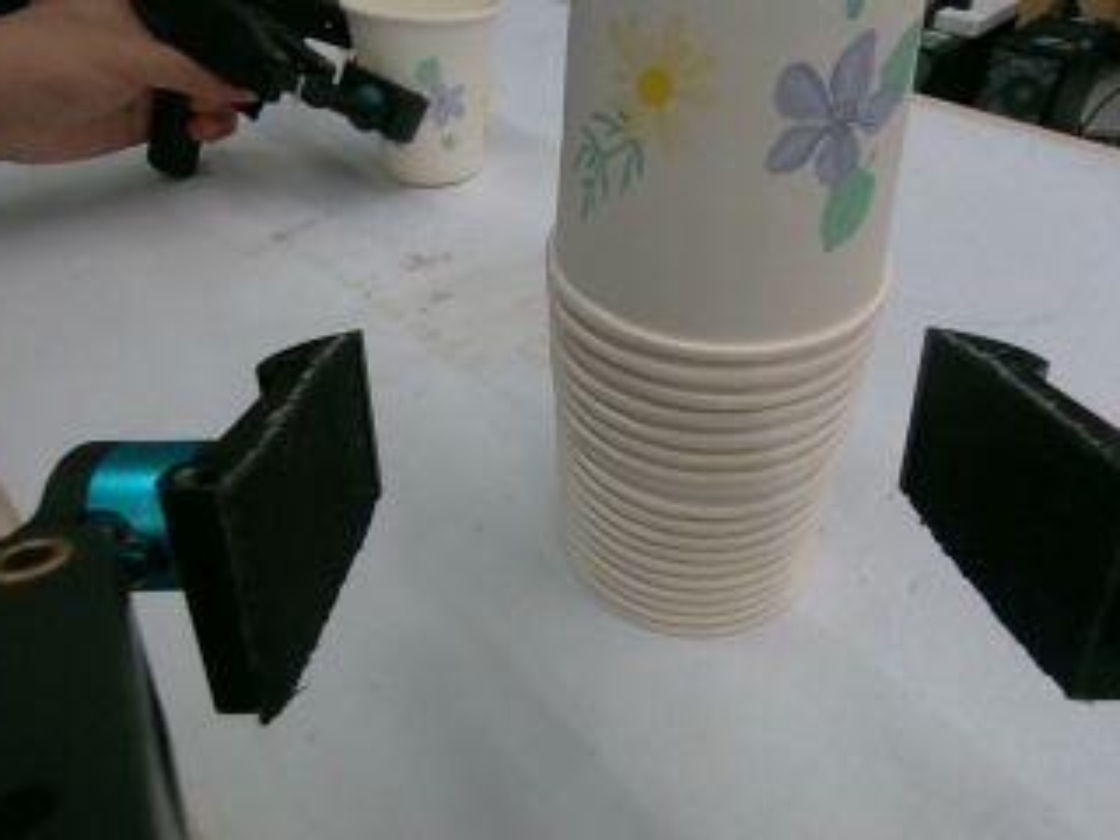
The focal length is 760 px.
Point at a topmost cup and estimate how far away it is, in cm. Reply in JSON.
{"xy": [736, 103], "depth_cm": 11.2}
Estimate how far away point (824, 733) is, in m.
0.18
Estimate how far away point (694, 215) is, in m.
0.12
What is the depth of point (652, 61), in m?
0.11
